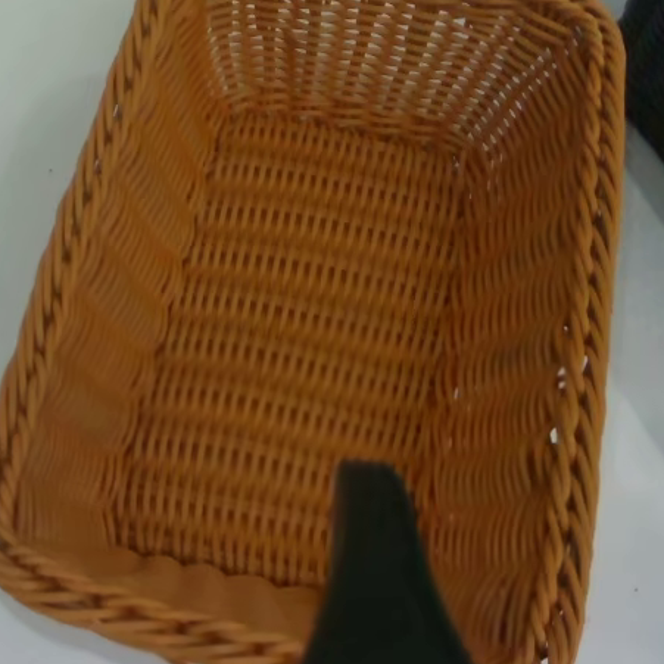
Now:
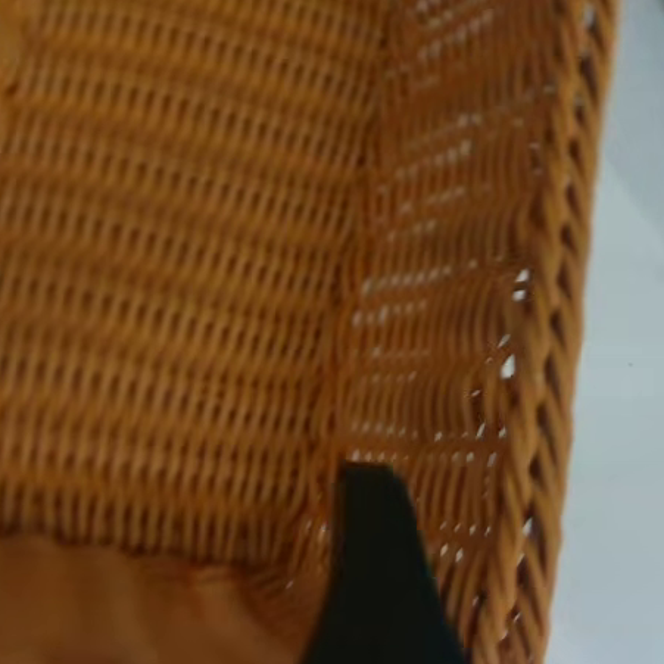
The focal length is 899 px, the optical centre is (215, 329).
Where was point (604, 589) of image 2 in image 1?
out of view
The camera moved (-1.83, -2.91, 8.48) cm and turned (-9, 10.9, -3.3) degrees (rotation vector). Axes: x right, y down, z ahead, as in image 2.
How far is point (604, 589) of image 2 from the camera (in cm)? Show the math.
In image 1: out of view, so can't triangulate
Estimated depth ≈ 39.3 cm
